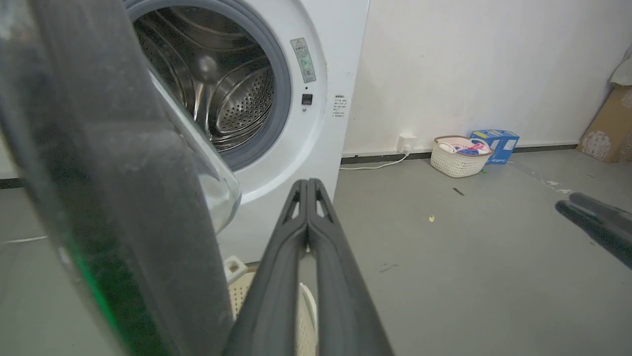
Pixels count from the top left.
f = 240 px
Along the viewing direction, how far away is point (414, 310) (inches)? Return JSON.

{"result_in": 24.6}

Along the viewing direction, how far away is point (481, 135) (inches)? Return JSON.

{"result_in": 54.9}

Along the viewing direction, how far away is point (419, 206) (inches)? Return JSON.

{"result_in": 40.2}

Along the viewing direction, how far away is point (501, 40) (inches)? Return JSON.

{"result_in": 45.7}

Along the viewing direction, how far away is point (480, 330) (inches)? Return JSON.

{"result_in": 23.3}

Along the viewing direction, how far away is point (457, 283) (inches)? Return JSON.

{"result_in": 27.9}

